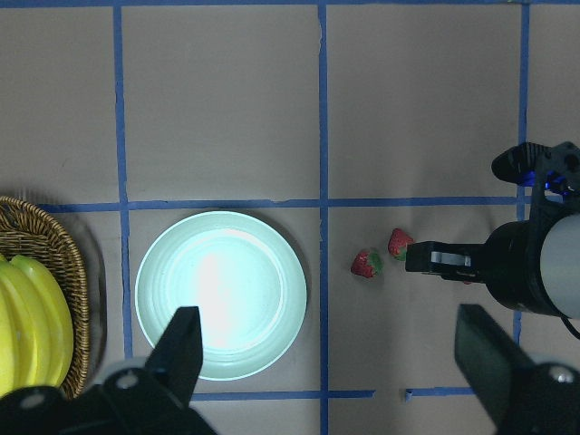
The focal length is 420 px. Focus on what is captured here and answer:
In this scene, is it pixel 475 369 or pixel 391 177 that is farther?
pixel 391 177

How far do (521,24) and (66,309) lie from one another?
62.5cm

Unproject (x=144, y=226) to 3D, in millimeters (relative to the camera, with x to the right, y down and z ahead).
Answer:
(-182, 12, 506)

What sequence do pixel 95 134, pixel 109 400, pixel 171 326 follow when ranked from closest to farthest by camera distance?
pixel 109 400
pixel 171 326
pixel 95 134

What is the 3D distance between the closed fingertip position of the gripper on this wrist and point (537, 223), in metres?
0.208

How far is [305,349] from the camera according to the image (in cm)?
52.0

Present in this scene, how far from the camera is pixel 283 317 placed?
0.506m

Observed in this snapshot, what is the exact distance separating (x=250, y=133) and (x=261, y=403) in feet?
1.085

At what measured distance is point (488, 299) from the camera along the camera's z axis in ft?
1.708

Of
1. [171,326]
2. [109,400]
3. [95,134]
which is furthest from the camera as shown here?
[95,134]

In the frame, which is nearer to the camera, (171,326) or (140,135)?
(171,326)

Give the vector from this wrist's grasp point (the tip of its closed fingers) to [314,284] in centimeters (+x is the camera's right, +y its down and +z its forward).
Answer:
(0.9, 4.4, 35.6)

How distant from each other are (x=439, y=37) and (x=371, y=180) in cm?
18.6

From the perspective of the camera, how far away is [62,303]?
1.570 ft

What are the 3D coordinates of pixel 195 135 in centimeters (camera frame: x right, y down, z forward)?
(-12.0, -9.5, 50.1)

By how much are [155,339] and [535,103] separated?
0.531 metres

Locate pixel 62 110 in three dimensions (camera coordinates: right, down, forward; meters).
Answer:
(-0.276, -0.124, 0.496)

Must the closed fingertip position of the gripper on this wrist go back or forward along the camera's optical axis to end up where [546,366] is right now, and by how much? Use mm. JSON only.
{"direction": "back", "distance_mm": 53}

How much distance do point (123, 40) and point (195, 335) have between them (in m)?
0.462

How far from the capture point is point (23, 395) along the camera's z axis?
0.095 meters

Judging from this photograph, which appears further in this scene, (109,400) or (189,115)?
(189,115)

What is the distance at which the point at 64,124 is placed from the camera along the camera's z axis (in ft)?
1.631

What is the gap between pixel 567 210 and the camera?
29.8 centimetres

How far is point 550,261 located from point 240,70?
1.238ft

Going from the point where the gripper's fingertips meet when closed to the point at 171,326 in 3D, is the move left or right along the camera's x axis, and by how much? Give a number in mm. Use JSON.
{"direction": "left", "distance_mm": 50}

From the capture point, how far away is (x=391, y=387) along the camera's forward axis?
526 mm

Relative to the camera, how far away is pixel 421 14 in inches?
19.56
